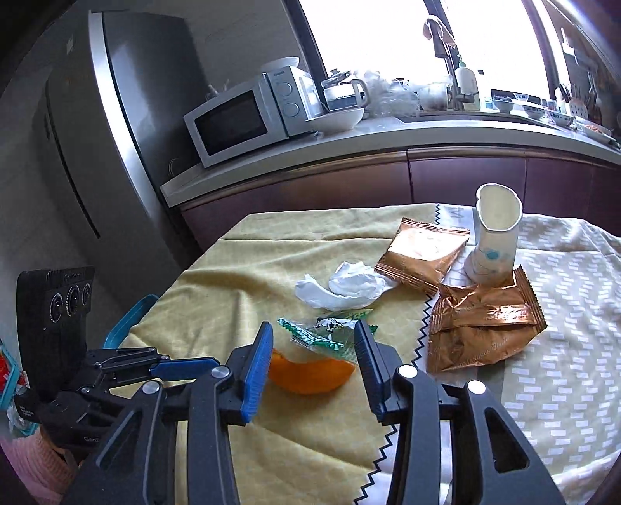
[request] does pixel (415, 328) sit further than 0.4 m away from the lens
Reply YES or NO.
[reply] NO.
[request] How far does the camera sit from pixel (300, 80)? Use m. Round it.
[reply] 0.59 m.
[request] Work out how far pixel (107, 289) is from the camera's viewpoint. Use m. Round it.
[reply] 1.09 m.
[request] Could you check if pixel (288, 312) is closer to the camera than 0.12 m? Reply YES or NO.
[reply] NO.
[request] What's the camera depth reading for pixel (116, 235)? Use m. Round it.
[reply] 0.73 m.
[request] At what distance from the camera does pixel (131, 200) appear? Use m. Round it.
[reply] 0.60 m.
